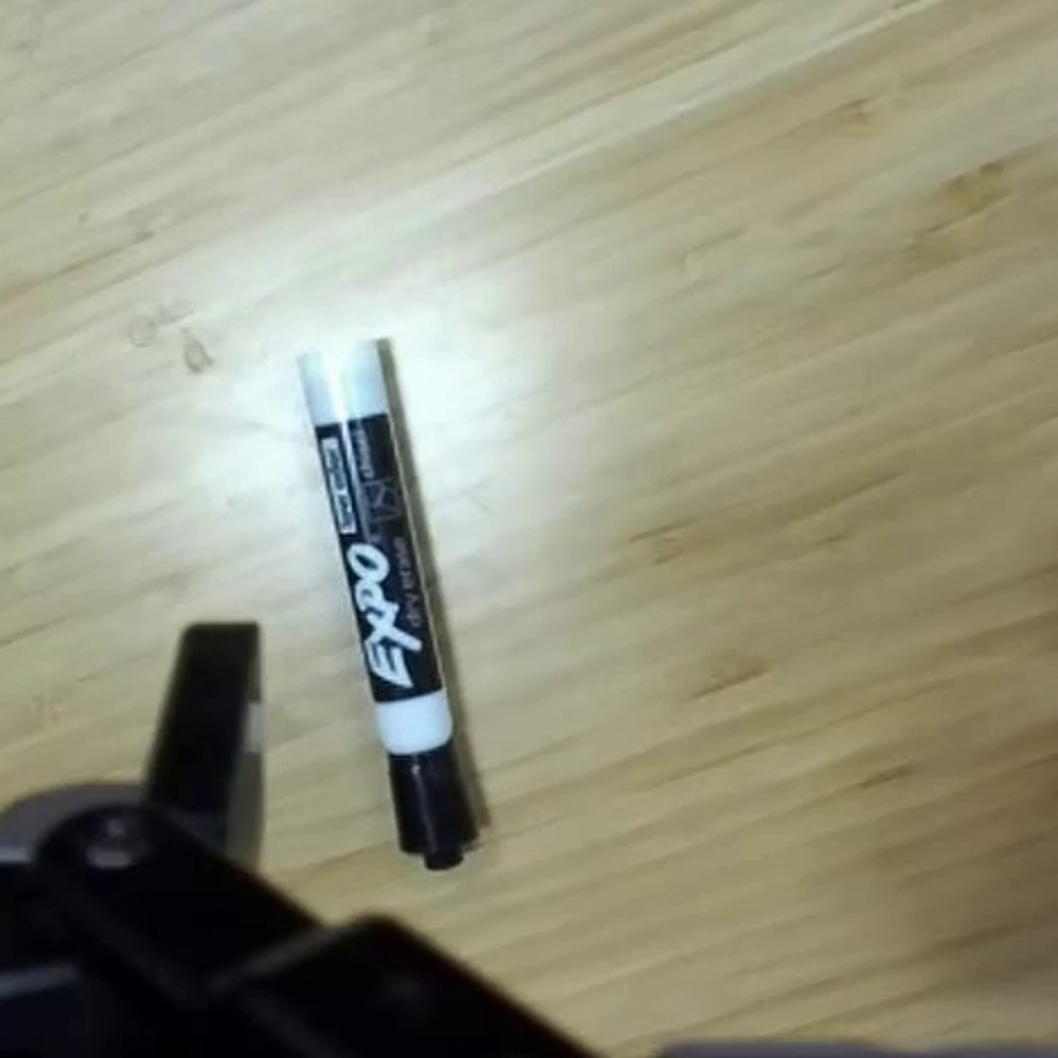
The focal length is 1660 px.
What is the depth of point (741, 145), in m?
0.362
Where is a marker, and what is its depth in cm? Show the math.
Location: (375, 517)
Endpoints: (339, 348), (448, 867)
Span in pixels = sqrt((448 - 339)^2 + (867 - 348)^2) = 530 px
True span: about 11.9 cm
Depth = focal length * true span / span in pixels = 1660 * 11.9 / 530 = 37.3 cm
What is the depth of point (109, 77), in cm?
38.7
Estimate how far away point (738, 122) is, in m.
0.362
